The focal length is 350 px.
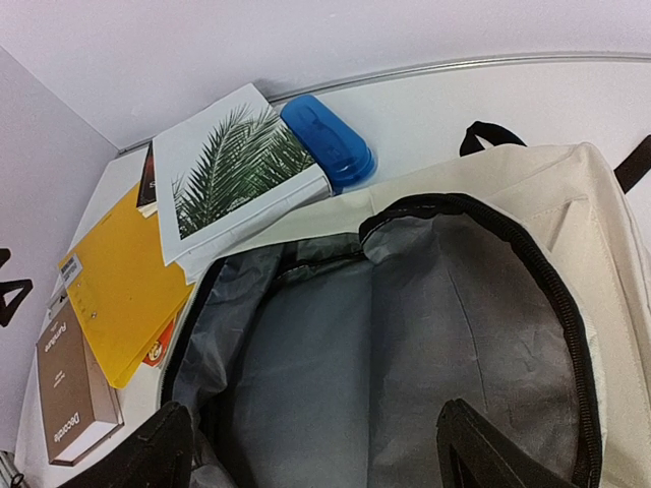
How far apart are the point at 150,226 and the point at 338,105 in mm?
299

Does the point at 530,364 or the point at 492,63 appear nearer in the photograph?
the point at 530,364

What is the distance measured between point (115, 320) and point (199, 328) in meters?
0.158

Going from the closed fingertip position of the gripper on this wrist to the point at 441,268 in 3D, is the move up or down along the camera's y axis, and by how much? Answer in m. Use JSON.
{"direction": "up", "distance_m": 0.036}

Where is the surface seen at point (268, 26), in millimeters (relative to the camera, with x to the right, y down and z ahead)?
(-69, -302, 419)

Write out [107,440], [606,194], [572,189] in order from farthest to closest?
[107,440], [572,189], [606,194]

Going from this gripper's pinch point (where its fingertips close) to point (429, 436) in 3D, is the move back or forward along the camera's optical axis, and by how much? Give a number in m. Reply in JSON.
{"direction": "forward", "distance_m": 0.070}

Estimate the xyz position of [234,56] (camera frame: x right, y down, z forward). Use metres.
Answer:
(-0.128, -0.289, 0.475)

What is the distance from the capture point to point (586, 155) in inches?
7.78

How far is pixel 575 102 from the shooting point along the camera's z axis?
0.287 metres

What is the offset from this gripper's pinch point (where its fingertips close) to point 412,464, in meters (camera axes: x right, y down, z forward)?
(0.049, 0.069, 0.067)

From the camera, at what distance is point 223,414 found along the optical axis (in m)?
0.269

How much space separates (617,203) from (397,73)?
1.129ft

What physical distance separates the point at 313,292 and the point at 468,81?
304 mm

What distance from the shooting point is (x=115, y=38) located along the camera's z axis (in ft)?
1.463

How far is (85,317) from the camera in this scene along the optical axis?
1.216 ft

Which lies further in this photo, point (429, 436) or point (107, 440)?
point (107, 440)

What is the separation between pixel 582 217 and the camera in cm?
19.6

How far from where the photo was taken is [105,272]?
412mm

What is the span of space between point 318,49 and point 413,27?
0.136 metres

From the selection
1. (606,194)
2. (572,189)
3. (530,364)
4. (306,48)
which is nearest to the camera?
(530,364)

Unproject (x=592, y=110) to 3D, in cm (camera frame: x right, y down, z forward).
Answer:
(29.1, -14.2, 27.3)

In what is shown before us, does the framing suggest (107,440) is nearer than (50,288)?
Yes

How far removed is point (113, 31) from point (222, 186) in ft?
1.250

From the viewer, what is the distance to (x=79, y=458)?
33.8cm

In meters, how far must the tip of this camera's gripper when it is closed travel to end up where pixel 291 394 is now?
0.179

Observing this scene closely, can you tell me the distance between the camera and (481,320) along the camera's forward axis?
18.4cm
